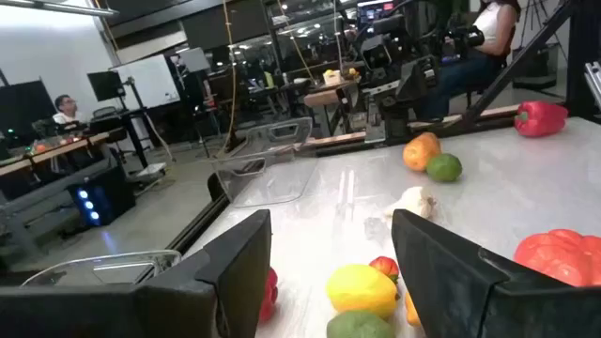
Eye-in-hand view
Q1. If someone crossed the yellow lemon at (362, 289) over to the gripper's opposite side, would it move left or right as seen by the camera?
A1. Left.

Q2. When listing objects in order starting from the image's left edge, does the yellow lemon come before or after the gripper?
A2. After.

